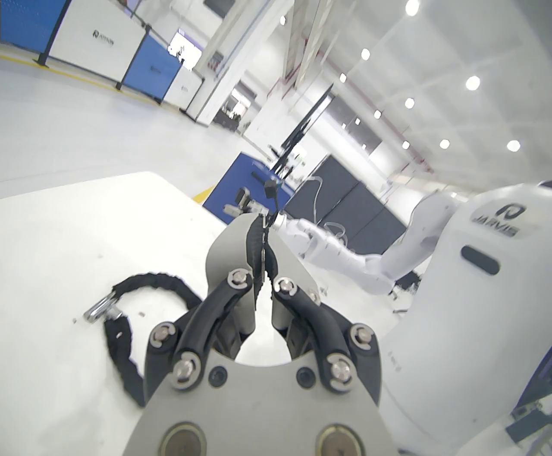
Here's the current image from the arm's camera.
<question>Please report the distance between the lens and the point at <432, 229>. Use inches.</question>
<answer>17.4</answer>
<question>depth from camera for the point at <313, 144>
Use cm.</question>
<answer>629.7</answer>
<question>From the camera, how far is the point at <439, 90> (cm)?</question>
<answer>377.3</answer>
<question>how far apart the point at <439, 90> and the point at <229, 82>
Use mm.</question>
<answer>4504</answer>
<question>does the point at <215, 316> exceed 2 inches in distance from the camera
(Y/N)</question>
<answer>Y.</answer>
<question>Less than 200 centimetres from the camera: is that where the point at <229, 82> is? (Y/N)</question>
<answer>N.</answer>
